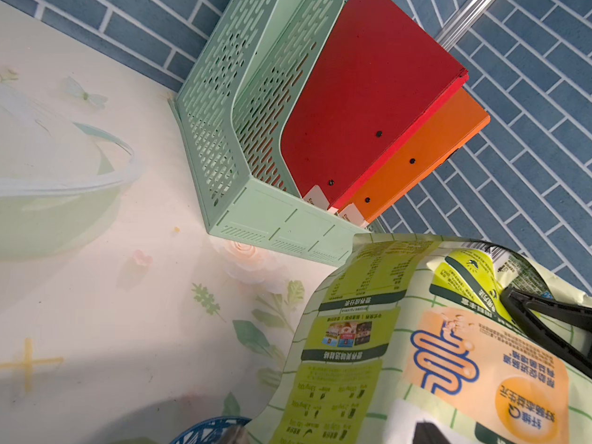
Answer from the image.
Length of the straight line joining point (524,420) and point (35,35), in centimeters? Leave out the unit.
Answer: 57.2
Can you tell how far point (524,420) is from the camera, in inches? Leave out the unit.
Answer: 4.7
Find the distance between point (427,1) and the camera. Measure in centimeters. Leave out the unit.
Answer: 70.1
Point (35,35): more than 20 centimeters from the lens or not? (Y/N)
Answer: Y
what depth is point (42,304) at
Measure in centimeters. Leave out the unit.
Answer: 23.3
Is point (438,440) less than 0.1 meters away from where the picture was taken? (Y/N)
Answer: Y
